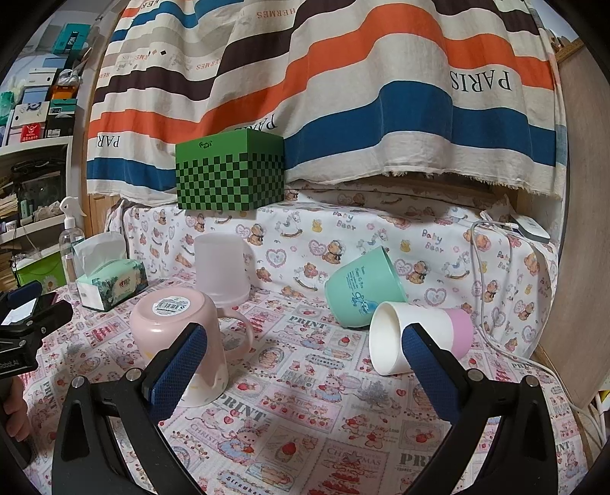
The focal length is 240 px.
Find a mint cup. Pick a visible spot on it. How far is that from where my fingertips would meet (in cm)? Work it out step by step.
Where the fingertips would meet: pixel (307, 321), depth ~ 12.9 cm
Mint cup: pixel (362, 291), depth ~ 26.5 cm
Ahead = object depth - fingertip depth = 26.5 - 12.9 = 13.6 cm
Right of the fingertips ~ 6.6 cm
Down from the fingertips ~ 0.4 cm
Total distance = sqrt(ahead**2 + right**2 + down**2) = sqrt(13.6**2 + 6.6**2 + 0.4**2) = 15.1 cm
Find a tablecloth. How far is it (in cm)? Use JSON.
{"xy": [305, 400], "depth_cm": 19.4}
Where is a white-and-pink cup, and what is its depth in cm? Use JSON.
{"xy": [431, 322], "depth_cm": 20.4}
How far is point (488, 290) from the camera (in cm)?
28.3
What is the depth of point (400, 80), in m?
0.196
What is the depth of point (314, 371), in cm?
23.3
